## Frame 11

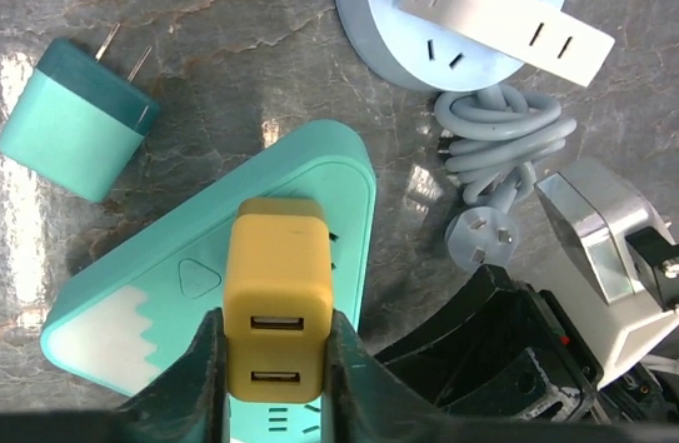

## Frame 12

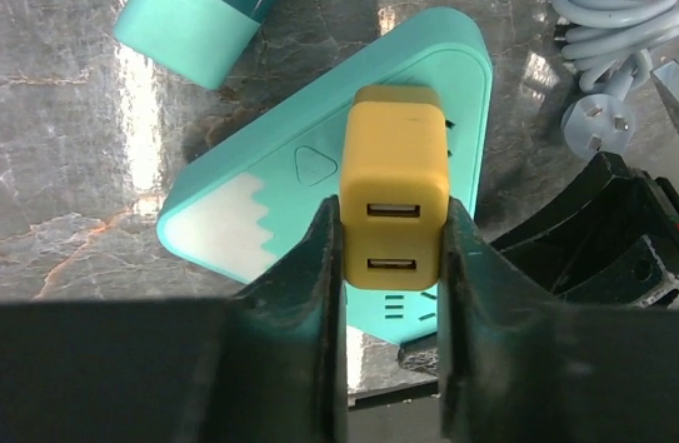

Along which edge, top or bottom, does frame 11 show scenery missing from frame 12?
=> Top.
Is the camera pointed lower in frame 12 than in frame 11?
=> Yes.
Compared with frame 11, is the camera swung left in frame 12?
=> Yes.
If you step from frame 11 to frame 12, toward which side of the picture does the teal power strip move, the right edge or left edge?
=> Right edge.
